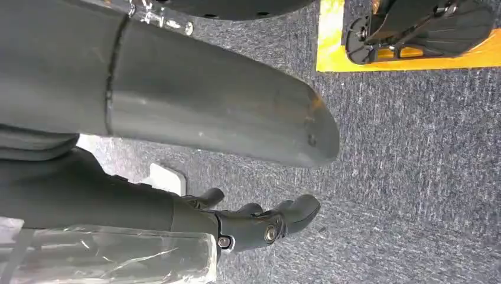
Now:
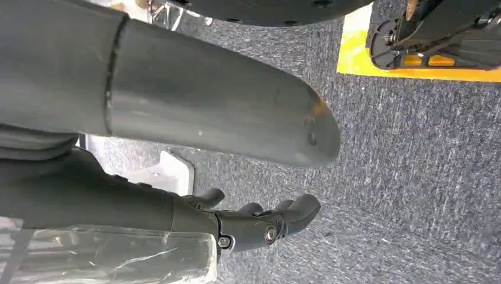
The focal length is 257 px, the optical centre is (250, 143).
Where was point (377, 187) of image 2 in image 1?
[365, 177]
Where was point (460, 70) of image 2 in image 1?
[429, 60]
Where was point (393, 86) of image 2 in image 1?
[370, 79]
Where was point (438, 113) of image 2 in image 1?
[413, 102]
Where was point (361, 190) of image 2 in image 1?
[350, 182]
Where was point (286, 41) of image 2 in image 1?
[265, 45]
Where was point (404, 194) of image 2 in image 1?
[391, 182]
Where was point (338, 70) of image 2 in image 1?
[318, 69]
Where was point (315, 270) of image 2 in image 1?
[313, 267]
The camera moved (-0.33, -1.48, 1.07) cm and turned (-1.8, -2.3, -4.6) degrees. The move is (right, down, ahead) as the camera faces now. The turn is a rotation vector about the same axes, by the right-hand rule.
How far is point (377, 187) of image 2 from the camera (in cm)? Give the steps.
Same point in image 1: (365, 177)
Lens distortion: small
With the camera's turn undone = (365, 177) rotated by (1.8, 2.3, 4.6) degrees = (374, 179)
Parallax in y = 179 - 187 = -8 px, too small to triangulate
Estimated depth ≈ 55.8 cm
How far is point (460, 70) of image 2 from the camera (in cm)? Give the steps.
Same point in image 1: (429, 60)
Lens distortion: small
With the camera's turn undone = (429, 60) rotated by (1.8, 2.3, 4.6) degrees = (453, 64)
Parallax in x = 453 - 460 = -7 px, too small to triangulate
Estimated depth ≈ 44.0 cm
